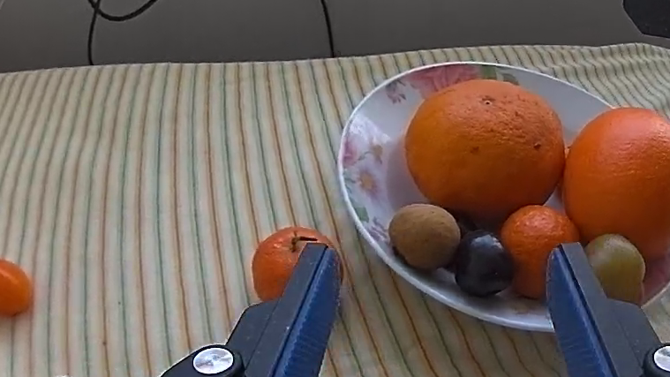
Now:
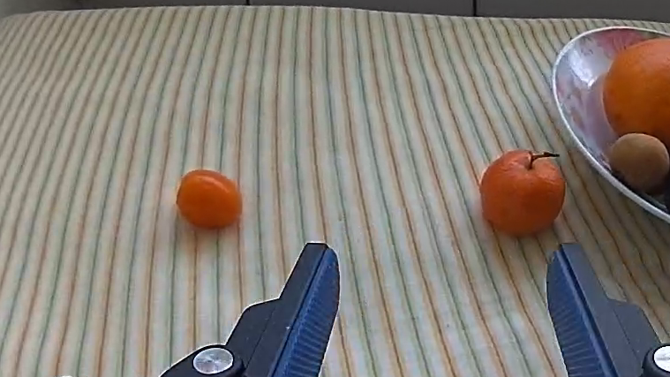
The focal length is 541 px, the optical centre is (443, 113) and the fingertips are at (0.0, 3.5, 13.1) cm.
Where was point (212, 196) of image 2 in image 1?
[1, 285]
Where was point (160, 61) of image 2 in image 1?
out of view
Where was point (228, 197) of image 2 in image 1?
[15, 286]
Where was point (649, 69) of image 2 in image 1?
[445, 122]
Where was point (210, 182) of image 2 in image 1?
out of view
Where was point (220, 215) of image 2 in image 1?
[11, 304]
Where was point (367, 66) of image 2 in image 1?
[168, 129]
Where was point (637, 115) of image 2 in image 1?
[434, 177]
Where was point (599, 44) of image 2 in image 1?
[415, 87]
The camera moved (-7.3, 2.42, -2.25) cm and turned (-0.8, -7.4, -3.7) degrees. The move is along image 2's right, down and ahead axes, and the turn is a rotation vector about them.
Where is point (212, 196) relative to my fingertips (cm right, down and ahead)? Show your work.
In image 1: (1, 285)
Lens distortion: too large to triangulate
Depth: about 20.7 cm
Right of the camera: about -9.5 cm
Down from the camera: about 3.4 cm
From the fingertips = (right, down, depth) - fingertips = (-9.5, 3.4, 20.7) - (0.0, 3.5, 13.1) = (-9.5, -0.1, 7.6) cm
Would the fingertips close on that exact spot? no
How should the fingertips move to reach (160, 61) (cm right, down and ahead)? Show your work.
In image 1: out of view, so can't triangulate
Depth: about 28.9 cm
Right of the camera: about -16.8 cm
Down from the camera: about -3.1 cm
From the fingertips = (right, down, depth) - fingertips = (-16.8, -3.1, 28.9) - (0.0, 3.5, 13.1) = (-16.8, -6.6, 15.8) cm
Would the fingertips close on that exact spot? no
